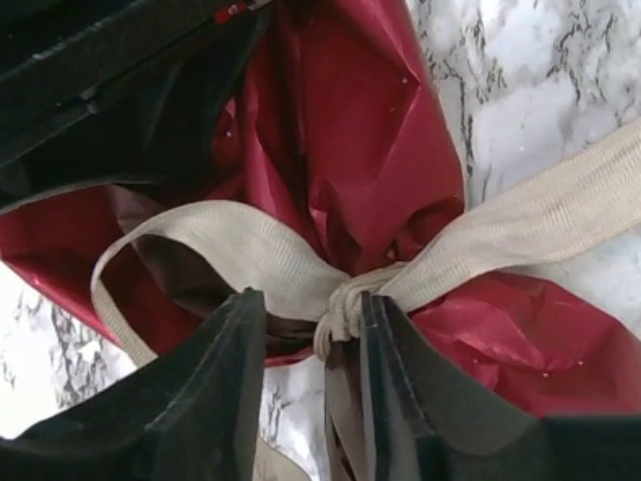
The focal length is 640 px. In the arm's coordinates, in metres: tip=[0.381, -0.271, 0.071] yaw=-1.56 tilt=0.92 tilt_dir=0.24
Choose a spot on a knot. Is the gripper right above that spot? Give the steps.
Knot: at (341, 320)
Going straight down, the gripper lands at: (322, 307)
Error right in the picture ≈ 0.005 m
Error up in the picture ≈ -0.003 m
Picture right, in the arm's axes = (cos(yaw), sin(yaw)) = (cos(-1.56), sin(-1.56)) = (0.011, -1.000)
Picture up, in the arm's axes = (-sin(yaw), cos(yaw)) = (1.000, 0.011)
Move = error right × picture right + error up × picture up = 0.005 × (0.011, -1.000) + (-0.003) × (1.000, 0.011) = (-0.003, -0.005) m
New position = tip + move = (0.381, -0.271) + (-0.003, -0.005) = (0.378, -0.276) m
Distance to move = √((-0.003)² + (-0.005)²) = 0.006 m
Lined up (within 0.02 m)? 0.006 < 0.02, so yes
